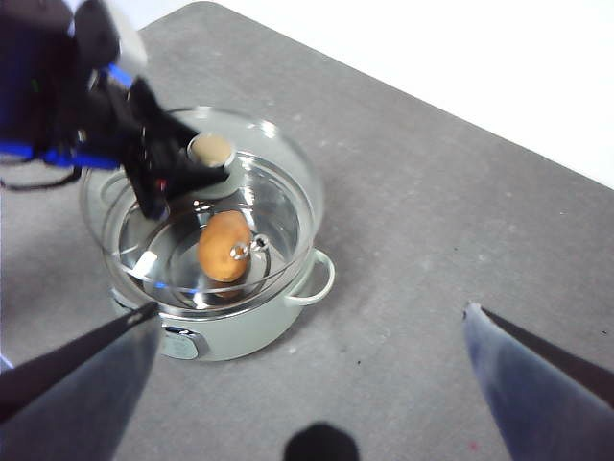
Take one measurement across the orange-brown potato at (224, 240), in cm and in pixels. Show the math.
Actual size ~ 8.5 cm
Edges: (219, 280), (228, 211)
Size in pixels = sqrt((228 - 219)**2 + (280 - 211)**2) = 70 px
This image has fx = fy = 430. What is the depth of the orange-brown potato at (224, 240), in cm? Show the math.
Distance from the camera = focal length * actual size / size in pixels = 430 * 8.5 / 70 = 52.2 cm
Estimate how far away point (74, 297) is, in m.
0.573
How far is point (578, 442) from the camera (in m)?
0.084
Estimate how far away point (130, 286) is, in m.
0.450
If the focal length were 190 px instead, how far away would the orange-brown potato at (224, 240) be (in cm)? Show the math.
Distance from the camera = focal length * actual size / size in pixels = 190 * 8.5 / 70 = 23.1 cm
